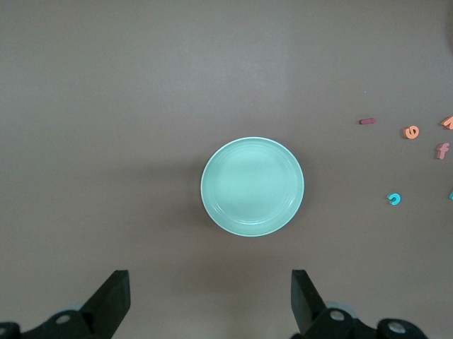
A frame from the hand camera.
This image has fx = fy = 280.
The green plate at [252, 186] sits 38.3 centimeters from the gripper's fingertips.
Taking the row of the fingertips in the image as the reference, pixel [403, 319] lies below it.
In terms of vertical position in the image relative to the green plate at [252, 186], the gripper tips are further down.
